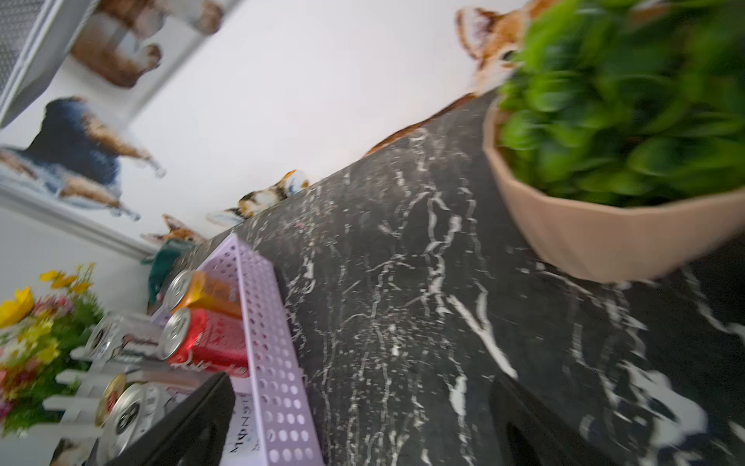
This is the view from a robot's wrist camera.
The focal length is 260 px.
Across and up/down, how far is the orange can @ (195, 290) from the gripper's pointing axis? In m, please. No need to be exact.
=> Move 0.22 meters left and 0.12 meters down.
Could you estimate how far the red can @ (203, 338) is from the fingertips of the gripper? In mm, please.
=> Distance is 274 millimeters.
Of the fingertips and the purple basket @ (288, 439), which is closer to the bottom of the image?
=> The purple basket @ (288, 439) is nearer the bottom of the image than the fingertips.
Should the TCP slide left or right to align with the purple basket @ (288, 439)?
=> Left, no doubt.
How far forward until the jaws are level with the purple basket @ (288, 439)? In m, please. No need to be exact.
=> That'd be 0.07 meters.
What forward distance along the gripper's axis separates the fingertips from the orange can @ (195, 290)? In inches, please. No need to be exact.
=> The orange can @ (195, 290) is 8 inches ahead.
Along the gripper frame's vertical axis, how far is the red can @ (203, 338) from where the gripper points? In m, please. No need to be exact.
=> Move 0.14 meters down.
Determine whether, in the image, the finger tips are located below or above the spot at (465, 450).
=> In the image, the finger tips are above the spot at (465, 450).
